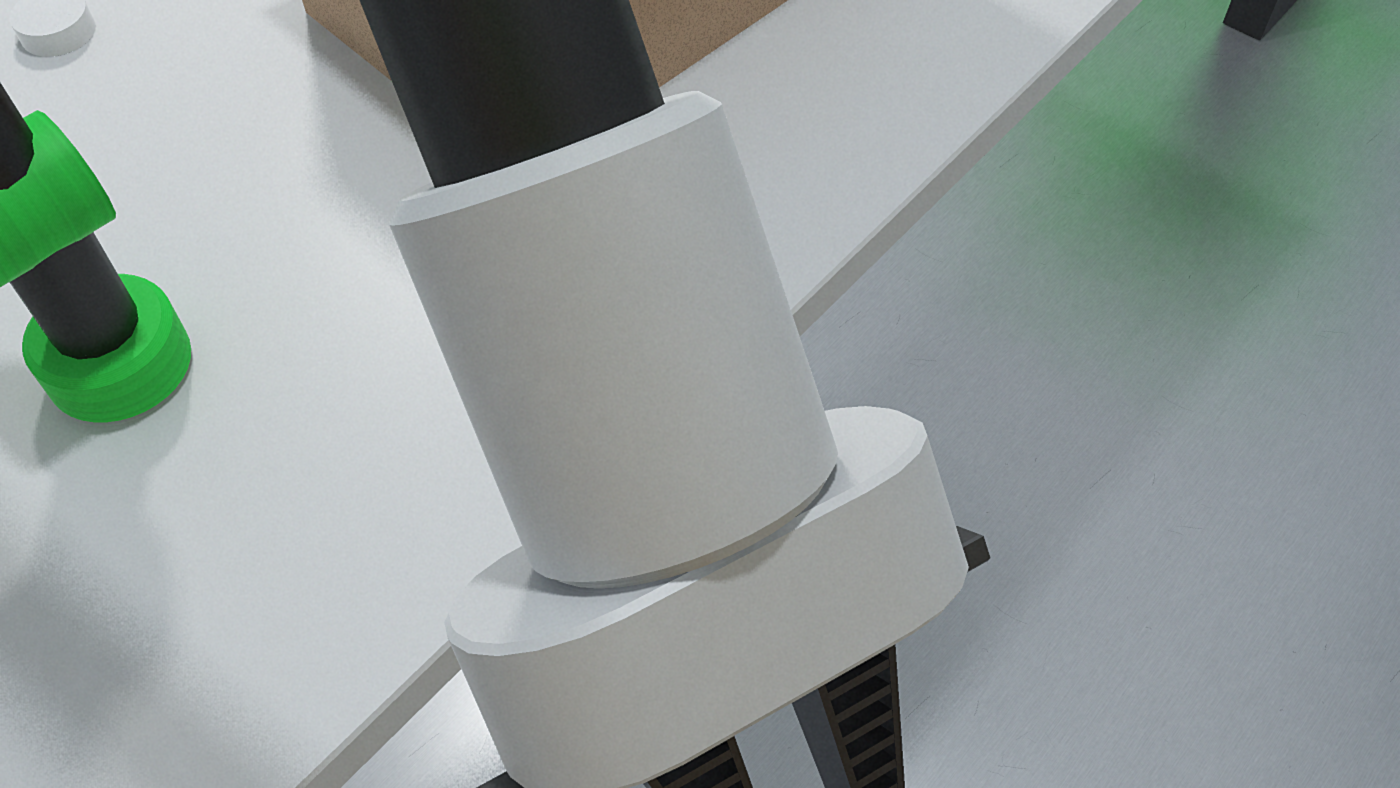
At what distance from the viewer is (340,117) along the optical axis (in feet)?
2.469

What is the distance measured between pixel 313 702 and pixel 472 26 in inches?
16.62

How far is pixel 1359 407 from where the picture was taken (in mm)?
1656

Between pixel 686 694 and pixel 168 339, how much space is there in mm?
487

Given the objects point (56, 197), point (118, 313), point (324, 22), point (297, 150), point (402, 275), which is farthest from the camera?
point (324, 22)

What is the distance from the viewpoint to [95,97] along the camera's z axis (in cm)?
76.4

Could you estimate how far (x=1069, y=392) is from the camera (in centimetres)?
167.5

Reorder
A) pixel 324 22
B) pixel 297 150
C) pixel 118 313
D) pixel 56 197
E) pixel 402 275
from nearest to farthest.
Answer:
pixel 56 197, pixel 118 313, pixel 402 275, pixel 297 150, pixel 324 22

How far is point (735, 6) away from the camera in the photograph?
0.769 m

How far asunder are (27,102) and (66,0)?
0.072 meters

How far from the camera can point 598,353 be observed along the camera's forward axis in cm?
20.1

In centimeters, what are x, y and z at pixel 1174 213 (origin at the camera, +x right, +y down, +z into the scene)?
(65.8, -25.0, 184.3)

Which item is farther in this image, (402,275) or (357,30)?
(357,30)

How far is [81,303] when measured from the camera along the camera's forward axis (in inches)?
23.11

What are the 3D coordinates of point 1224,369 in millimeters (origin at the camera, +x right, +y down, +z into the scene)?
(668, -31, 1692)

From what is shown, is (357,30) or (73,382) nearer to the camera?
(73,382)

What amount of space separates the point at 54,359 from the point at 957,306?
131.1 cm

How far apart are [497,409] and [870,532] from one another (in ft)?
0.216

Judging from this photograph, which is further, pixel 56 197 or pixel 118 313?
pixel 118 313

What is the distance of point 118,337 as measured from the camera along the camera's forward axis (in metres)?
0.614

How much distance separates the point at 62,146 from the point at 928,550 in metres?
0.449

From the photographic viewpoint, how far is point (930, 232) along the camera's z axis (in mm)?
1829

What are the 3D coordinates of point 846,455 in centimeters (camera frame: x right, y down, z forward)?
(2.6, 1.1, 23.9)
